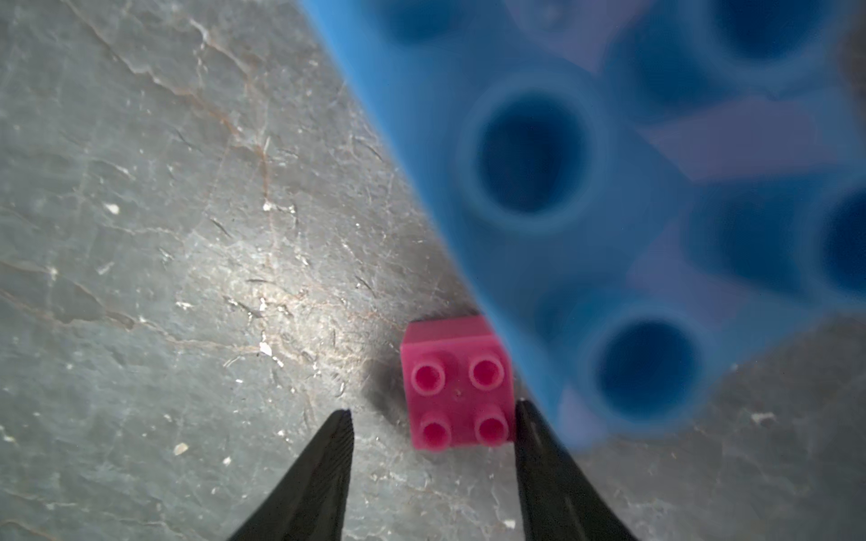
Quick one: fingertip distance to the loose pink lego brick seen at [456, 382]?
~2.2 cm
